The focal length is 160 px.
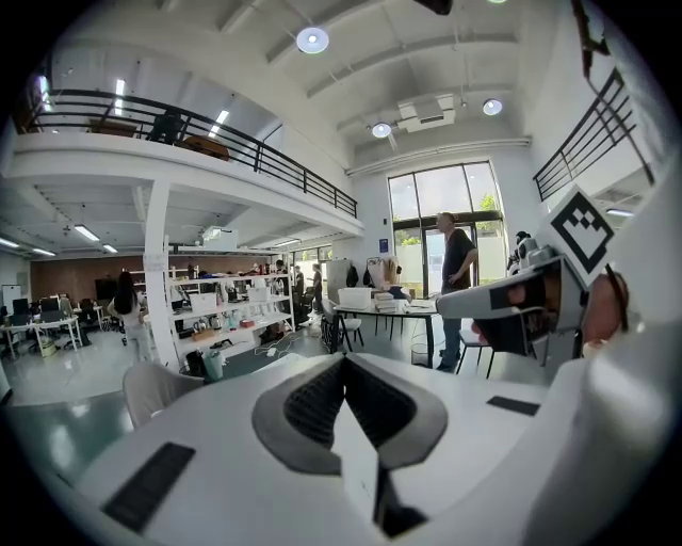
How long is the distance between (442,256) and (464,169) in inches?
118.18

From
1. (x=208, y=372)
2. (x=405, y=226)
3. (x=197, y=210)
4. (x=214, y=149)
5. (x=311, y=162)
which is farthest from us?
(x=405, y=226)

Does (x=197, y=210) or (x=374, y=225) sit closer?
(x=197, y=210)

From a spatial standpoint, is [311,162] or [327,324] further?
[311,162]

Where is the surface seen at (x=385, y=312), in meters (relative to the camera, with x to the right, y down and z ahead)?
(0.451, 0.408, 1.558)

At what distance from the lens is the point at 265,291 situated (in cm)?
241.7

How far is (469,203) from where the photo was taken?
392.6 centimetres

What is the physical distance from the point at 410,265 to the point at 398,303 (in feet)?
11.941

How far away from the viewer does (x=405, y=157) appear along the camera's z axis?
423.3 cm

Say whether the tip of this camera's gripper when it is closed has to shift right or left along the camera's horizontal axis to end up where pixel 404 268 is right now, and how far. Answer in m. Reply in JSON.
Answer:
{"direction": "right", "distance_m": 2.084}

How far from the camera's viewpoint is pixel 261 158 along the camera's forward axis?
8.787 ft

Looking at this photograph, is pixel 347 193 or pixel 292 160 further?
pixel 347 193

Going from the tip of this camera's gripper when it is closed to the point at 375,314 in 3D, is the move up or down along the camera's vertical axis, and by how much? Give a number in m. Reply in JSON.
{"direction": "down", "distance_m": 0.373}

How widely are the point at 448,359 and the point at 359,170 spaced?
576.8 cm

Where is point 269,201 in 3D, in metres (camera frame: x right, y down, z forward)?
(-1.210, -1.217, 2.474)

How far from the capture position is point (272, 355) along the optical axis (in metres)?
2.030

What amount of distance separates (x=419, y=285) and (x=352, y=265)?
92.35 inches

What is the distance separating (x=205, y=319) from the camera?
206.6 centimetres

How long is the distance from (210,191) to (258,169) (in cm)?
106.8

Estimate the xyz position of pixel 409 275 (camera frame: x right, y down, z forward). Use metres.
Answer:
(2.244, 0.104, 4.955)

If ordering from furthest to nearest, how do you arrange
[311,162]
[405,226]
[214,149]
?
[405,226]
[311,162]
[214,149]

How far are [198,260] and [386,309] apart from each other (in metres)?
6.703

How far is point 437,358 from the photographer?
1.783m

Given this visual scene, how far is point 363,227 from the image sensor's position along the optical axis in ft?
17.771

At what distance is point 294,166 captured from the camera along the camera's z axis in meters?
3.343

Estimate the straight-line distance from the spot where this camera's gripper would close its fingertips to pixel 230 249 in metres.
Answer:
2.564

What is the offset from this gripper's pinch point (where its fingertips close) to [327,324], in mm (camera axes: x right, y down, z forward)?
(-209, 782, 2379)
